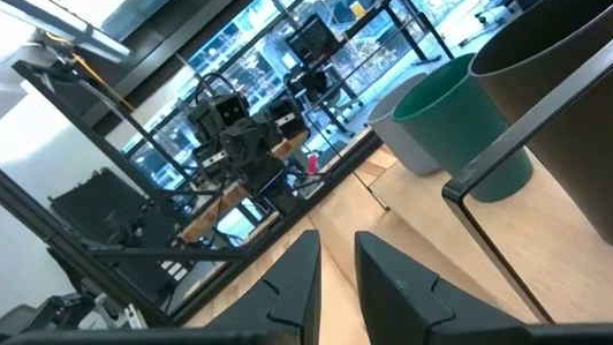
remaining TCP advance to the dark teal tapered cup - 17cm
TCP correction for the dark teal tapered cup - right: 9cm; up: 1cm
